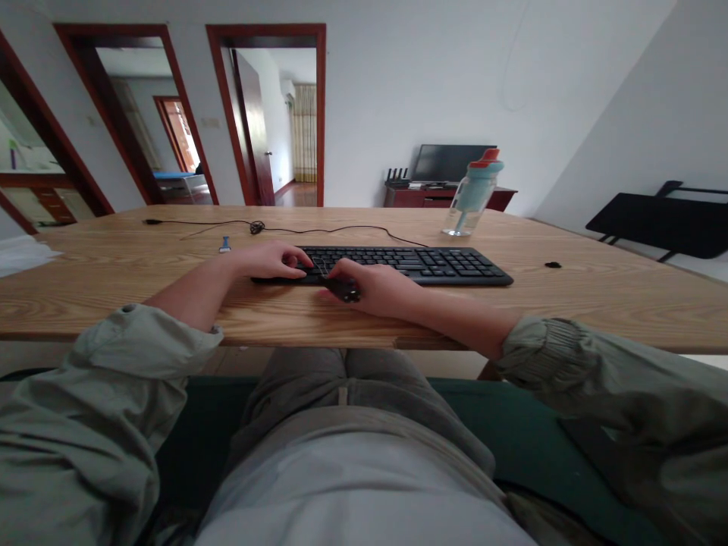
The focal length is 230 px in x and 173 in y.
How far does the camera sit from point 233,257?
275mm

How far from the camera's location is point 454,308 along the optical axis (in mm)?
270

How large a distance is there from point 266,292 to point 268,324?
0.08 m

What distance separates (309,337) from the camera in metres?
0.27

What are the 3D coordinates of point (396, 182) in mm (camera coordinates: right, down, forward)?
(307, -1190, 2411)

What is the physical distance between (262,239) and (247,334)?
1.136 ft

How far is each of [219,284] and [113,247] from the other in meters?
0.41

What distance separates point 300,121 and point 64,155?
14.214 ft

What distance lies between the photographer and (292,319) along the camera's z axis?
289 mm

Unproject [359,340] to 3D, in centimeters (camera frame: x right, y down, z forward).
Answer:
(-0.7, 10.4, 27.9)

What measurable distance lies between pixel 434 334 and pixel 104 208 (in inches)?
123.42

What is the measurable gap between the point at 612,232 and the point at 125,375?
122.96 inches

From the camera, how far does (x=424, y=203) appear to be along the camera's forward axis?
2.46 meters

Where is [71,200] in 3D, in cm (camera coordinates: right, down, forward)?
(-290.3, -95.5, 183.6)

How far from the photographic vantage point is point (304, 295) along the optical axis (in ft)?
1.12

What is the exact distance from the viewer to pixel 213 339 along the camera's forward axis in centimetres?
22.0

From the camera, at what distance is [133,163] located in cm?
198.1

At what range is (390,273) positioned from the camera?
29.0 centimetres
